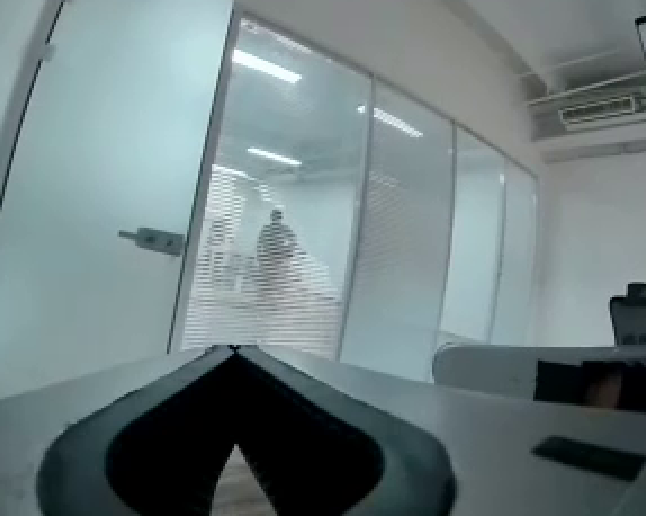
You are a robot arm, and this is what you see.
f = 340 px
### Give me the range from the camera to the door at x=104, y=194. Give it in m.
1.04

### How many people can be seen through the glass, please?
One person can be seen through the glass.

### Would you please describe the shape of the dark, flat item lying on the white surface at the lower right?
It is flat and roughly rectangular.

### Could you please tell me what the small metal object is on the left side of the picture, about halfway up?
It is a door handle with a lock.

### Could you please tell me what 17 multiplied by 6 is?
It is 102.

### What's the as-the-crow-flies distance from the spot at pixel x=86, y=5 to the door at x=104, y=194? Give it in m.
0.95

